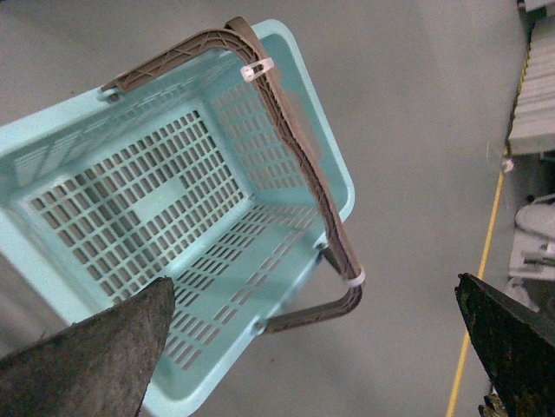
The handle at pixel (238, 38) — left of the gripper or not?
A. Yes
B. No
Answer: A
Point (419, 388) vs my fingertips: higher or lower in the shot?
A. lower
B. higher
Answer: A
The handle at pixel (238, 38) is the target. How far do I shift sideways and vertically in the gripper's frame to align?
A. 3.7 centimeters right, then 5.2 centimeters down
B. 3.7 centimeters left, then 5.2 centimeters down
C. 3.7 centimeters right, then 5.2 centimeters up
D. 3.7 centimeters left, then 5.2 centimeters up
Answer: D
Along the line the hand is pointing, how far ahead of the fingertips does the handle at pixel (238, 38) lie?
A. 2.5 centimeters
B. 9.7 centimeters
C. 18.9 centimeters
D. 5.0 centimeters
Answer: C
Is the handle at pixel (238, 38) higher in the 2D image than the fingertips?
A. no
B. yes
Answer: B
